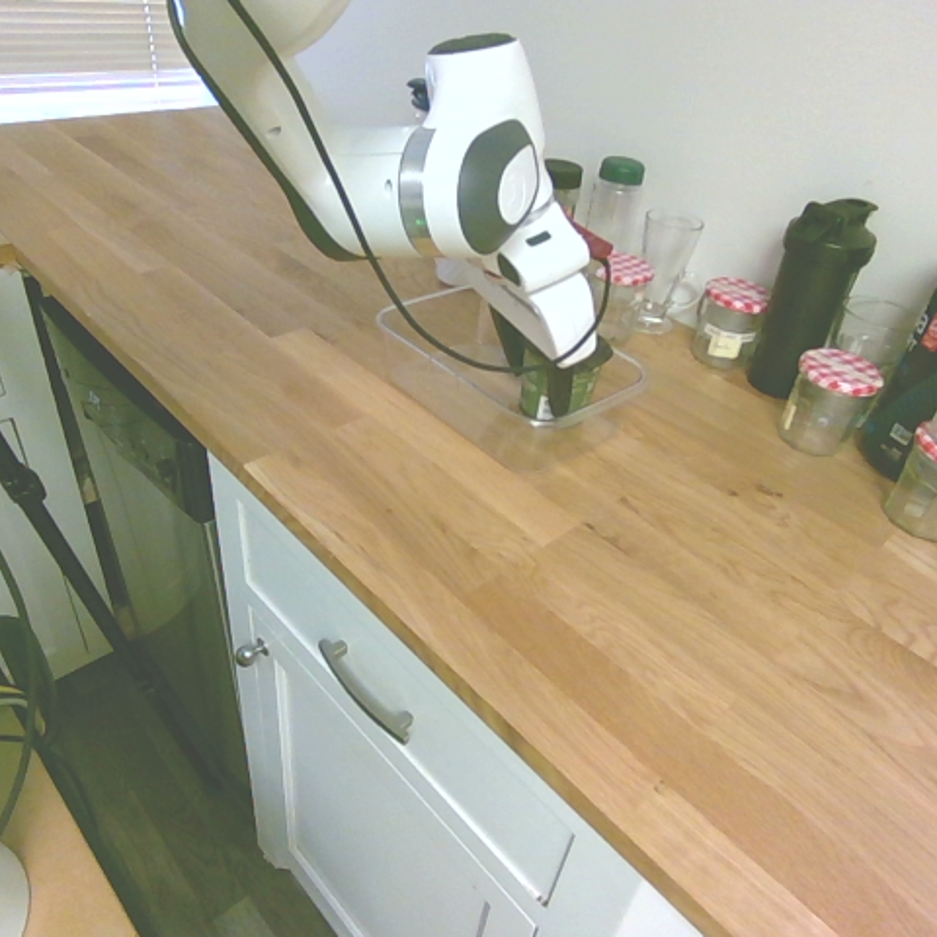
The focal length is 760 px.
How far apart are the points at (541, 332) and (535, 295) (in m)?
0.048
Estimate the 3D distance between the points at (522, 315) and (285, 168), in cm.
25.3
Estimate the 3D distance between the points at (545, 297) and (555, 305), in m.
0.010
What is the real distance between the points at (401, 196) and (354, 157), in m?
0.053
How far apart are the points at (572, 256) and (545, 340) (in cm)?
8.1
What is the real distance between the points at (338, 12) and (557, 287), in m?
0.300
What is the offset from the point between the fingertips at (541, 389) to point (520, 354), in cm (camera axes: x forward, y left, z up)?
1.2, 2.2, 3.9
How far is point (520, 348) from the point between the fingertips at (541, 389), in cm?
5.1
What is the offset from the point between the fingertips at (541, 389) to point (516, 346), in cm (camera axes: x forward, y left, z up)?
0.4, 2.7, 4.6
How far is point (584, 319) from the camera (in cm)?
64.9
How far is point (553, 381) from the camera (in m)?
0.732
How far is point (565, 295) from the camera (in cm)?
63.5
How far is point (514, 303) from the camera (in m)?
0.706
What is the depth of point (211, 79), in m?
0.459
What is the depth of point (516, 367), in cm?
83.0
